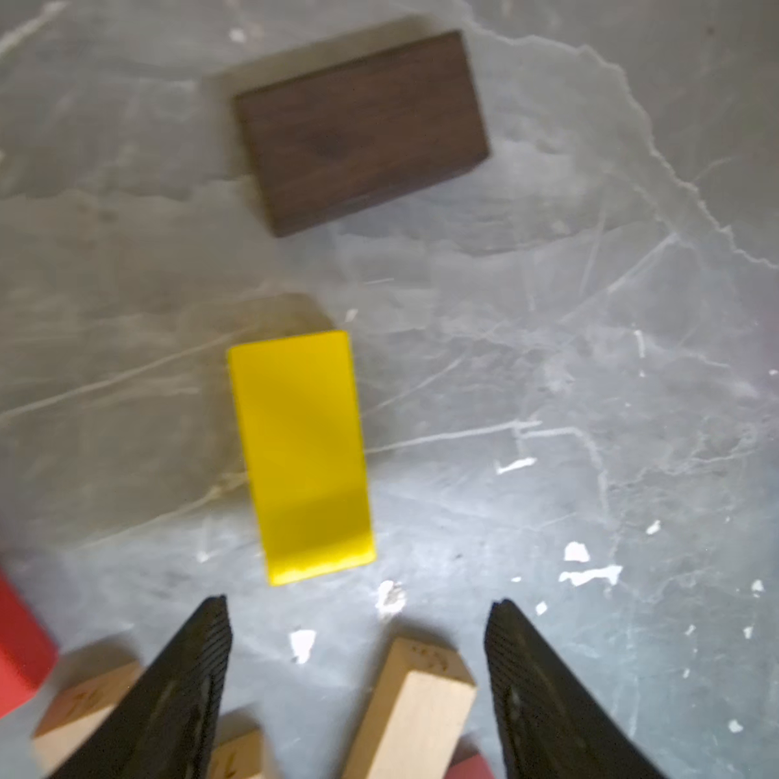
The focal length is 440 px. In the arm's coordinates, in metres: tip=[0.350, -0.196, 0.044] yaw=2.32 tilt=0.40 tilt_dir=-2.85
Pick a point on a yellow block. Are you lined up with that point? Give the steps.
Yellow block: pixel (302, 459)
Spot straight below the gripper: (336, 568)
Offset right in the picture ≈ -0.008 m
Offset up in the picture ≈ 0.028 m
Picture right, in the arm's axes = (cos(yaw), sin(yaw)) = (cos(2.32), sin(2.32)) = (-0.681, 0.732)
Picture up, in the arm's axes = (-sin(yaw), cos(yaw)) = (-0.732, -0.681)
Move = offset right · picture right + offset up · picture up = -0.008 · (-0.681, 0.732) + 0.028 · (-0.732, -0.681) = (-0.015, -0.025) m
Target = tip + move = (0.350, -0.196) + (-0.015, -0.025) = (0.335, -0.221) m
Length of the move = √((-0.015)² + (-0.025)²) = 0.029 m
Lined up (within 0.02 m)? 0.029 ≥ 0.02, so no
